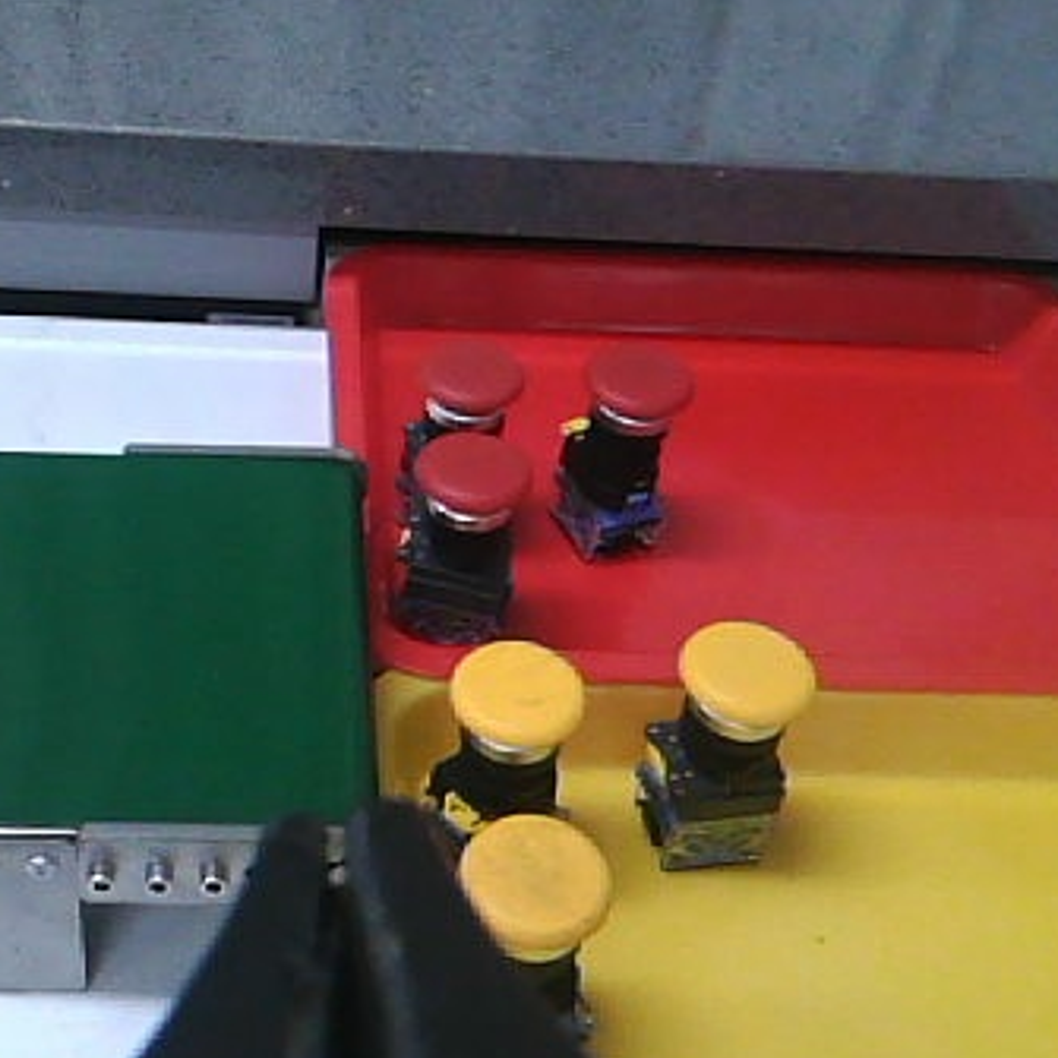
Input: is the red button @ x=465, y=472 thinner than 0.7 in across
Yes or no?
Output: no
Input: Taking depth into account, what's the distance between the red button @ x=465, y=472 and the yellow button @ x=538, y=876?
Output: 6.0 in
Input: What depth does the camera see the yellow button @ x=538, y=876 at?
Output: 15.1 in
